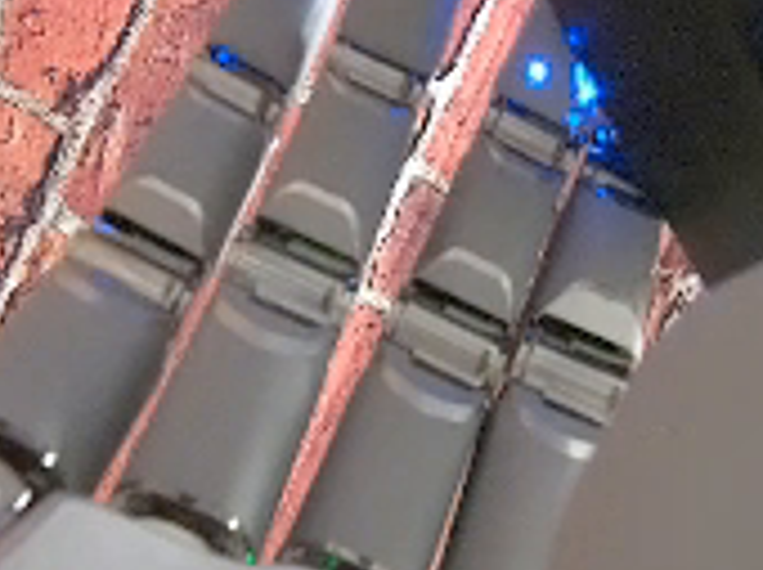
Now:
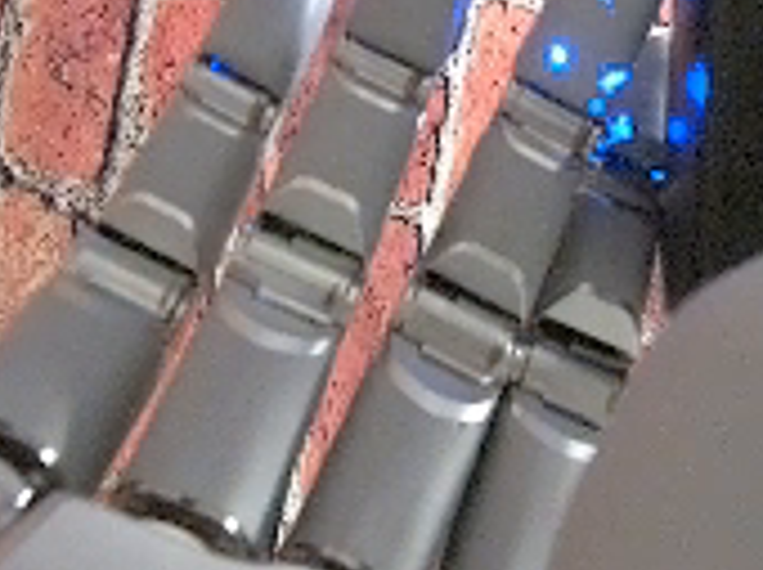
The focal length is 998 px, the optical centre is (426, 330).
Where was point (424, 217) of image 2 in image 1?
hidden
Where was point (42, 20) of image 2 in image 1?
out of view
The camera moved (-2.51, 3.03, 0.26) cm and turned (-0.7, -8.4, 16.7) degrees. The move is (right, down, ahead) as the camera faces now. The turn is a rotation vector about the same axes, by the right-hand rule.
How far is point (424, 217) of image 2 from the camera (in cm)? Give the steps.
Match in image 1: hidden, so can't triangulate
Depth by eye ≈ 65.8 cm
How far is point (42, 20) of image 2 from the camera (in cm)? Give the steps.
Match in image 1: out of view, so can't triangulate
Depth by eye ≈ 56.7 cm
